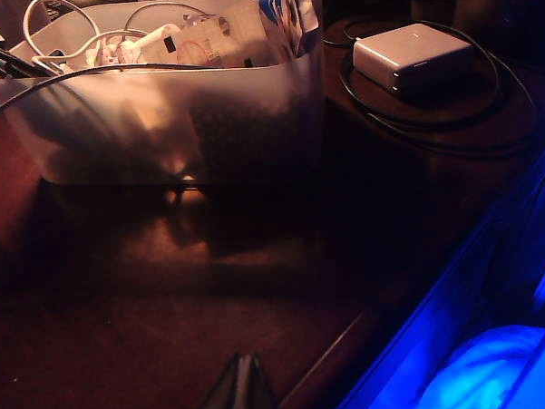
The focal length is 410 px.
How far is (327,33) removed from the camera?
0.496 metres

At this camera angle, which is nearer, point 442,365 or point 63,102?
point 63,102

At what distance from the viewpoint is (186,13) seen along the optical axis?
0.355 meters

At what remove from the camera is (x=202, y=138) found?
269mm

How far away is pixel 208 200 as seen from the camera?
28.5 cm

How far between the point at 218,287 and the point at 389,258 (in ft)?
0.317

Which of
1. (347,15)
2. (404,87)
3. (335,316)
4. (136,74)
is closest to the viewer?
(335,316)

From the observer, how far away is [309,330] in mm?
202

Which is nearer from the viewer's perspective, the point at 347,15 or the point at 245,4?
the point at 245,4

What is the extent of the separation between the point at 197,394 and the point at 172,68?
17.6cm

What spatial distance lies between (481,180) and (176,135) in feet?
0.664

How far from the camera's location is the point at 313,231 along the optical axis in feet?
0.827

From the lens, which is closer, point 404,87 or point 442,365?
point 404,87

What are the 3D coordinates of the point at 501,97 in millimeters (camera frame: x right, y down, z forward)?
(191, -89, 339)

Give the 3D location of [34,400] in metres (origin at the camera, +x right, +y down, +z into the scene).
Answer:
(-0.109, 0.090, 0.192)

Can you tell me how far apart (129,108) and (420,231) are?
193 mm

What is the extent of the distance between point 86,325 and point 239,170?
130 mm

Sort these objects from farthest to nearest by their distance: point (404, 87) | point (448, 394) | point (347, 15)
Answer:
point (448, 394) → point (347, 15) → point (404, 87)

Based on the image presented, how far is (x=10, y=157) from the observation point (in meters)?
0.358

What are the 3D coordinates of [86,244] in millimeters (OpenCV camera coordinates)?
(-117, 25, 265)

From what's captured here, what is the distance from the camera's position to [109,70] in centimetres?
25.1

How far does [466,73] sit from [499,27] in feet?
0.221

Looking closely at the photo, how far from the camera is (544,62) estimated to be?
37.6cm
